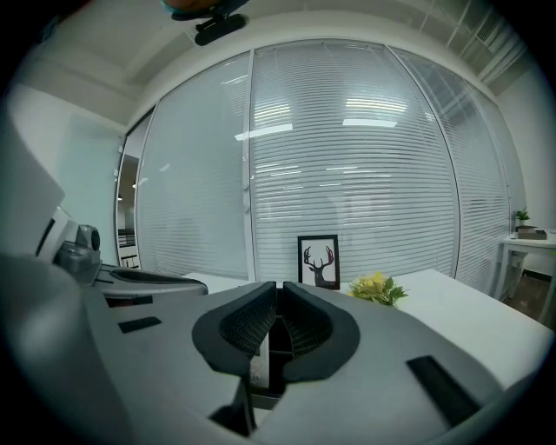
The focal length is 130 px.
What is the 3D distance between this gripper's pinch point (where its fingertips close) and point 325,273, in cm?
41.4

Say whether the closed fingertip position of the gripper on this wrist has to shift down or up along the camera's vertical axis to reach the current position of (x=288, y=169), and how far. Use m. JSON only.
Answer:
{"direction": "up", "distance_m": 0.265}

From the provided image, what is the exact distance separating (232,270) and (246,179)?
43.5 cm

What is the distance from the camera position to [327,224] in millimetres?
505

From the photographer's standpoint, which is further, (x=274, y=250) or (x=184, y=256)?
(x=184, y=256)

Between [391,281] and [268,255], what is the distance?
455mm

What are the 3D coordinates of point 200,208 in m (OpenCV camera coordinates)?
(-0.417, -0.061, 0.630)

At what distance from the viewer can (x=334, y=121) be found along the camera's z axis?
1.609ft

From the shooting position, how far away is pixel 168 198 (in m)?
0.695

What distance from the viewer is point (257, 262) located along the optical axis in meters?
0.562

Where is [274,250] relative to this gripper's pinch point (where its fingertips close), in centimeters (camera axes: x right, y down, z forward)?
(-1.5, 7.9, 44.2)

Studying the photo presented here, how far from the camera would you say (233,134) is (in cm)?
59.1

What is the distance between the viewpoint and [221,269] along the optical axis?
60.5cm

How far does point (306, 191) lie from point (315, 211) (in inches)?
3.56

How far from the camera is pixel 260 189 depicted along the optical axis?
0.562m

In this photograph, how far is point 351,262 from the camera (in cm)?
48.1

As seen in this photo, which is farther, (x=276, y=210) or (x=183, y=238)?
(x=183, y=238)

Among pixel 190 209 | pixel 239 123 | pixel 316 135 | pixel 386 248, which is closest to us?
pixel 386 248

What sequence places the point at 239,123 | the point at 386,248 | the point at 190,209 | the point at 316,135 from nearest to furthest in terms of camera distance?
the point at 386,248, the point at 316,135, the point at 239,123, the point at 190,209

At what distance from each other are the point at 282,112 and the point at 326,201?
48.6cm

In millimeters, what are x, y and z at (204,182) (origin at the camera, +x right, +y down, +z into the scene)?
(-394, -199, 625)

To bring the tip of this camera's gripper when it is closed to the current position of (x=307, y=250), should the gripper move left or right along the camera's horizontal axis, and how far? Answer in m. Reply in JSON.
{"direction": "right", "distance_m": 0.116}

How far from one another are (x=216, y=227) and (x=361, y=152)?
74.7cm

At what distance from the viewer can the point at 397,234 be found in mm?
439

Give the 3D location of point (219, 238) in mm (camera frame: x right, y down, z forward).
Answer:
(-292, 92, 605)

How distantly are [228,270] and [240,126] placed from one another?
738 millimetres

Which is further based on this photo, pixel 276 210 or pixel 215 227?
pixel 215 227
